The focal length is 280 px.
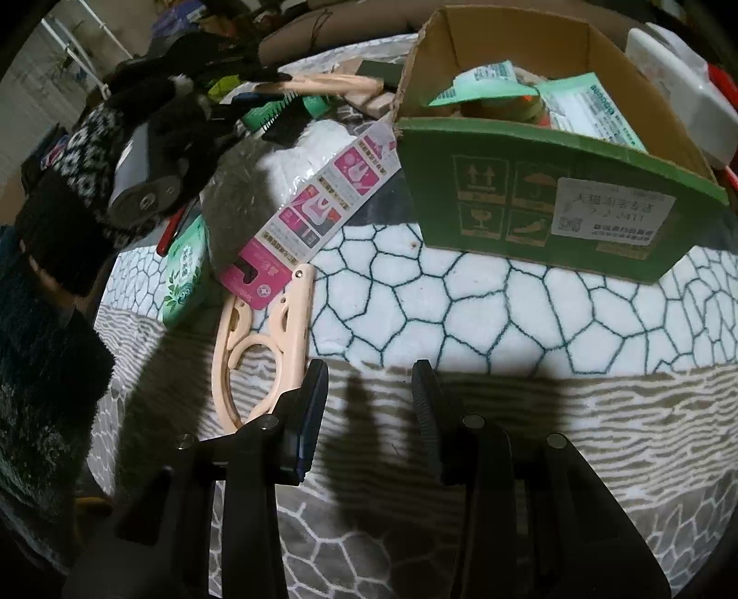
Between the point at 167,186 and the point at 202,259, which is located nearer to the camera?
the point at 167,186

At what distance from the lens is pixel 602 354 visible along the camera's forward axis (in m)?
0.11

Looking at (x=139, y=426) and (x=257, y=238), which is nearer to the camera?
(x=257, y=238)

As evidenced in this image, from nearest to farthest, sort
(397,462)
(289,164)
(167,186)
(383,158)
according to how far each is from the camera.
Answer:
(167,186)
(397,462)
(383,158)
(289,164)

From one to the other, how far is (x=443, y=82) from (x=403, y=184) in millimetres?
95

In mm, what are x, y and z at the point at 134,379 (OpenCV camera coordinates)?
(-246, 88, 220)

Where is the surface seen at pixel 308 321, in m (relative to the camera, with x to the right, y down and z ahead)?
(-0.036, 0.016, 0.177)

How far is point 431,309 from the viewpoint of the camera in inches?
6.11

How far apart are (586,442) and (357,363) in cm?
13.7

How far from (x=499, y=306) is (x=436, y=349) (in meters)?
0.04

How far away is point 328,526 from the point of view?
12.3cm

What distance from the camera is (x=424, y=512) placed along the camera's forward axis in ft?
0.37

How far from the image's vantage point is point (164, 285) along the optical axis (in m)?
0.25

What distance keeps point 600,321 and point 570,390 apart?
0.04 metres

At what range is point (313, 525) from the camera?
125 millimetres

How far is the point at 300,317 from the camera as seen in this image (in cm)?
17.5

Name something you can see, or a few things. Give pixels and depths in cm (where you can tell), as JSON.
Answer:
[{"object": "green comb", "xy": [272, 111]}, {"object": "patterned sleeve", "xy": [88, 152]}, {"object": "green tissue pack", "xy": [185, 272], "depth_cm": 23.9}, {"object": "pink packaged card", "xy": [332, 184], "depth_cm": 17.9}]

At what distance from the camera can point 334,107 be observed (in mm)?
255
